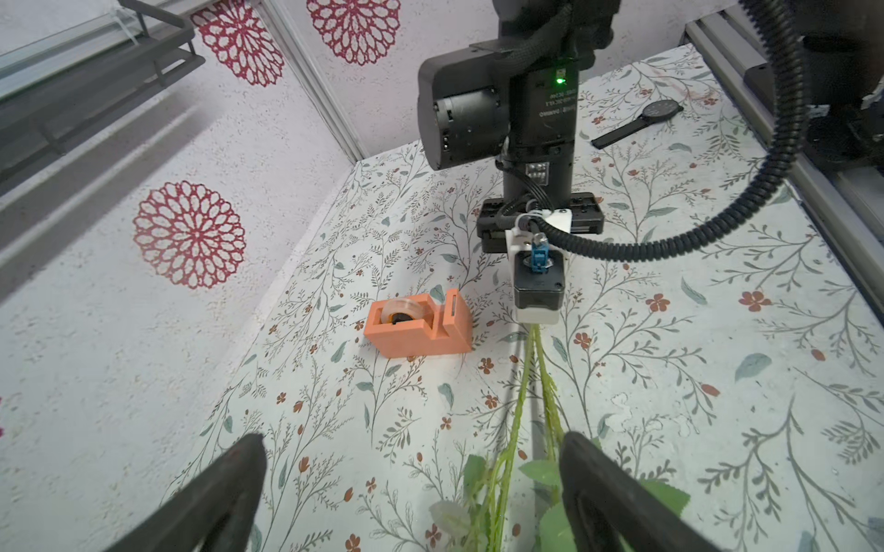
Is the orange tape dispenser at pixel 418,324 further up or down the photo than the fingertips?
Up.
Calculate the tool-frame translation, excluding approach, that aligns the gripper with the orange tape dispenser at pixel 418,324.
Left: 0.2 cm, then down: 10.5 cm.
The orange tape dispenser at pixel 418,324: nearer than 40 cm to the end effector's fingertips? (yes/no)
Yes.
